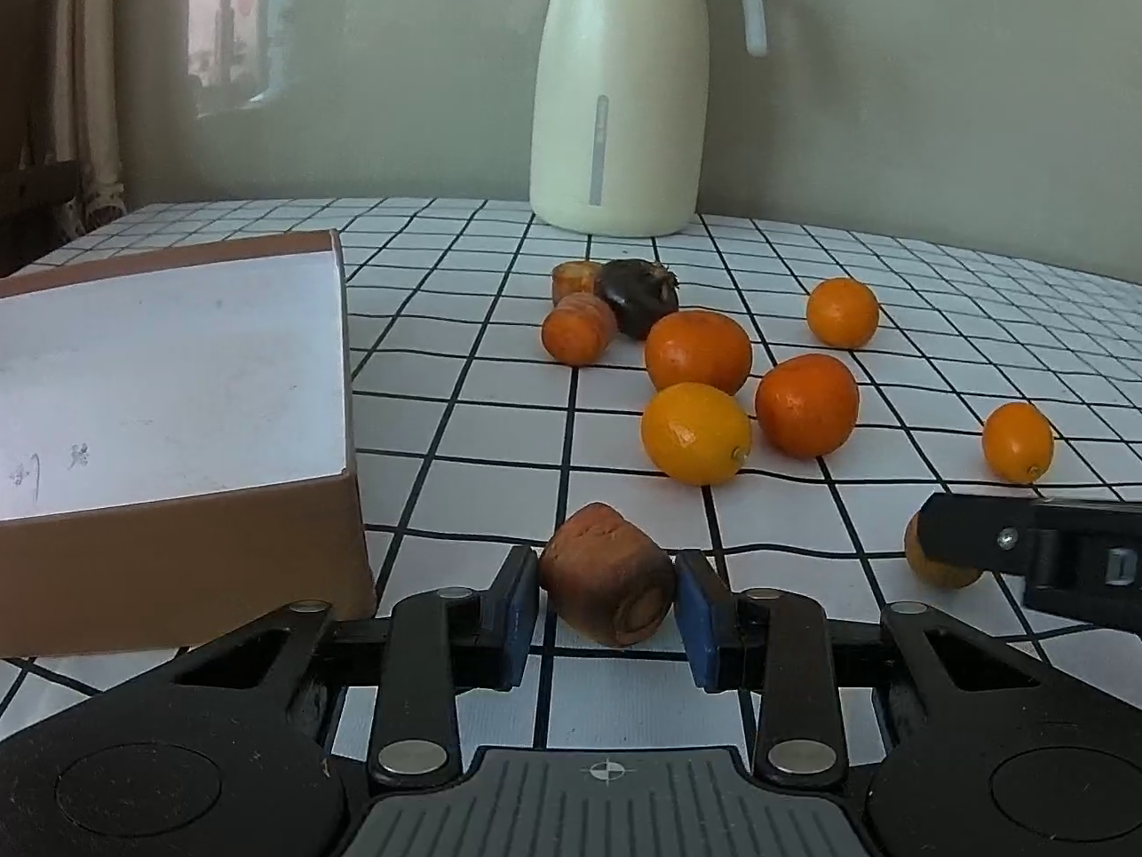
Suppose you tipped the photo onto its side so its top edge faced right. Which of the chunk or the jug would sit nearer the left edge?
The chunk.
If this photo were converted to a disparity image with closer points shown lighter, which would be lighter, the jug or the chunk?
The chunk.
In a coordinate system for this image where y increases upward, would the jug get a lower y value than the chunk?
No.
